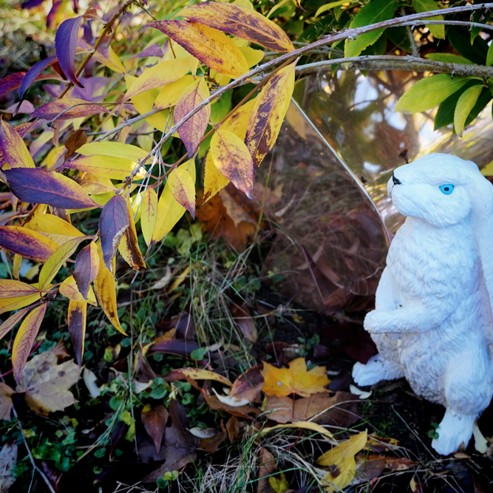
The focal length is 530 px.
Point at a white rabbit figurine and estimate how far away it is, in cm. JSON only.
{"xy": [441, 293], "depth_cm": 55.1}
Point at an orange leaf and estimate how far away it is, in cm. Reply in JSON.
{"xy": [270, 112], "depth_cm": 40.0}
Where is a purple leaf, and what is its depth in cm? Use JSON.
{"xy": [47, 188], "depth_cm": 38.1}
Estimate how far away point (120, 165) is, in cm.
42.5
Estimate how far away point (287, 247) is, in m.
0.80
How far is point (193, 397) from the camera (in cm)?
65.6
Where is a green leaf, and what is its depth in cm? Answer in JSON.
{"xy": [429, 92], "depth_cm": 52.2}
